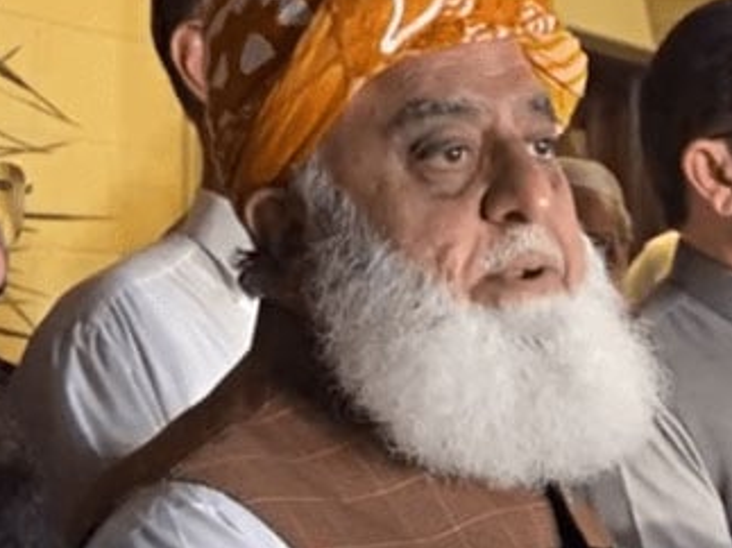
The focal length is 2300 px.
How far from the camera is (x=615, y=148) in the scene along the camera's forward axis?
893 centimetres

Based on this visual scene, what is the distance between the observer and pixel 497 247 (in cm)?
203

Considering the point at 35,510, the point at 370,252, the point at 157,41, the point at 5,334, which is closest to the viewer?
the point at 35,510

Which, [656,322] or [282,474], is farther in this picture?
[656,322]

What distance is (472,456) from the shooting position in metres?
1.99

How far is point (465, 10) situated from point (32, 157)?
2.83m

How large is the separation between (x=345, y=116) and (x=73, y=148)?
2.95 m

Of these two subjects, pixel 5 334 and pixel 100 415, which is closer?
pixel 100 415

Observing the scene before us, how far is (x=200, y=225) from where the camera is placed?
8.90 feet

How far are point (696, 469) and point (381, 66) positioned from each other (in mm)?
591

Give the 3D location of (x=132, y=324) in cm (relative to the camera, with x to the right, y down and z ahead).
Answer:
(-26, 6, 257)

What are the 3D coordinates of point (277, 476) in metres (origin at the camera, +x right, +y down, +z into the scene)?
(-0.07, 0.16, 1.83)

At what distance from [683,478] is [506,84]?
0.49 metres

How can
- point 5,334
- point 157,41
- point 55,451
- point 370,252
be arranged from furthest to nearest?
point 5,334 > point 157,41 > point 55,451 > point 370,252

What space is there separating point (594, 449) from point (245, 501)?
43cm

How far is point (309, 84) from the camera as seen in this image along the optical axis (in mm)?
2002

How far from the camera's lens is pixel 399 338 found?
197 cm

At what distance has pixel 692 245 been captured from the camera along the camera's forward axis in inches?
104

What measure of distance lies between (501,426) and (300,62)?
1.20 ft

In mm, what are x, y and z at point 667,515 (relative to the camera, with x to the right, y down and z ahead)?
(297, 238, 2271)

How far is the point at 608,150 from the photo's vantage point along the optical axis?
29.4 feet

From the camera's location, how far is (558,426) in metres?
2.07

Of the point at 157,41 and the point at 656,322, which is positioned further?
the point at 157,41
